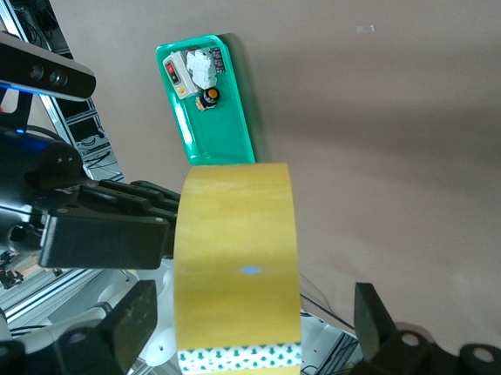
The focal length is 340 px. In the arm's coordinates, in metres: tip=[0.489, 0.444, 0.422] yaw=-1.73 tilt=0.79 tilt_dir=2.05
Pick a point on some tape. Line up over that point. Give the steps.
Tape: at (235, 253)
Going straight down, the gripper lands at: (258, 290)
Gap right in the picture ≈ -0.003 m
Gap up in the picture ≈ 0.030 m
Picture right, in the arm's axes = (cos(yaw), sin(yaw)) = (cos(-1.73), sin(-1.73)) = (-0.159, -0.987)
Picture up, in the arm's axes = (-sin(yaw), cos(yaw)) = (0.987, -0.159)
Move = gap right · picture right + gap up · picture up = -0.003 · (-0.159, -0.987) + 0.030 · (0.987, -0.159) = (0.030, -0.002) m
New position = tip + move = (0.489, 0.444) + (0.030, -0.002) = (0.519, 0.442) m
Distance to move = √(0.030² + (-0.002)²) = 0.030 m
Lined up before the move (within 0.02 m)? 0.030 ≥ 0.02, so no
